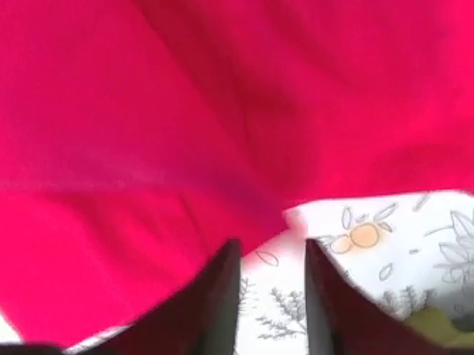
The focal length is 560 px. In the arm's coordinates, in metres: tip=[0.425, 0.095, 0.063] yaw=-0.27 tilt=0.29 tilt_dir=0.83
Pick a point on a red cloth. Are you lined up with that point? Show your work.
Red cloth: pixel (112, 45)
Where the gripper would land: (254, 160)
Gap right in the image ≈ -0.038 m
Gap up in the image ≈ 0.042 m
Image right, in the arm's axes = (cos(yaw), sin(yaw)) = (cos(-0.27), sin(-0.27)) = (0.964, -0.267)
Image up, in the arm's axes = (-sin(yaw), cos(yaw)) = (0.267, 0.964)
Move = gap right · image right + gap up · image up = -0.038 · (0.964, -0.267) + 0.042 · (0.267, 0.964) = (-0.025, 0.051) m
New position = tip + move = (0.425, 0.095) + (-0.025, 0.051) = (0.400, 0.146) m
Distance to move = √((-0.025)² + 0.051²) = 0.057 m
Lined up (within 0.02 m)? 0.057 ≥ 0.02, so no
